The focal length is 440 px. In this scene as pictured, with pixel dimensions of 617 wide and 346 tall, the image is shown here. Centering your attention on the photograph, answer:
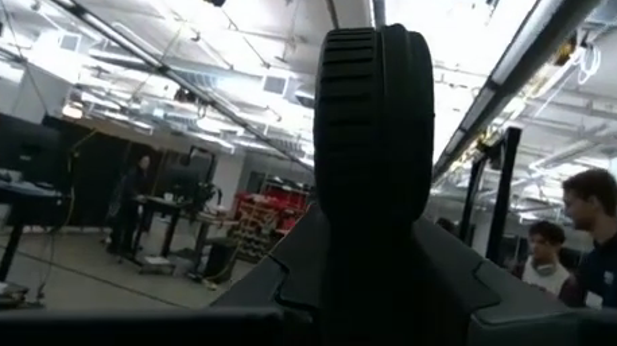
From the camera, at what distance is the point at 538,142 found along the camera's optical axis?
4.921 m

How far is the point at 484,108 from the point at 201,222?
12.732ft

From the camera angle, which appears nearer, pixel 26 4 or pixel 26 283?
pixel 26 283

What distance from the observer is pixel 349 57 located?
0.092 metres

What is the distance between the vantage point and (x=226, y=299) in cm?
6.2

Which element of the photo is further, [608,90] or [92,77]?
[92,77]

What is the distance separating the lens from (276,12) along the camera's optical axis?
3827mm

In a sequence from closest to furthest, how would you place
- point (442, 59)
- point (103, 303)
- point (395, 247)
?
point (395, 247) → point (442, 59) → point (103, 303)

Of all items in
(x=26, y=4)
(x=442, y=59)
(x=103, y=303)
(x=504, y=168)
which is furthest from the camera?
(x=26, y=4)

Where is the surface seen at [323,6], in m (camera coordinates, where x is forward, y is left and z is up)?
(3.500, -0.129, 1.370)

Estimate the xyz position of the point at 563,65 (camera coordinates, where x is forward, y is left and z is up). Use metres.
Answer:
(3.312, -2.032, 0.857)

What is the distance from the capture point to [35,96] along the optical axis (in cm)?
498.0

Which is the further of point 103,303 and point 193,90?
point 193,90

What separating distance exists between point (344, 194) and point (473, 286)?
0.029 metres

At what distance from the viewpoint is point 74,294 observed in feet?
13.516

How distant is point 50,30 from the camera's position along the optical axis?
4.992 m

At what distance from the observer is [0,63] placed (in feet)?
16.126

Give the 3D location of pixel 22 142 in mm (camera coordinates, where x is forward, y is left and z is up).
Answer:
(3822, 2445, 271)

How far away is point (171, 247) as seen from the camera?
18.483 feet

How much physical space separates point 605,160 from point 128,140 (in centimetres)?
547.8

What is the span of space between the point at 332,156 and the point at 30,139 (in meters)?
4.517

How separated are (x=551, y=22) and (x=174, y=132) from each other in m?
4.615

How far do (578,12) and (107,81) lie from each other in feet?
16.275
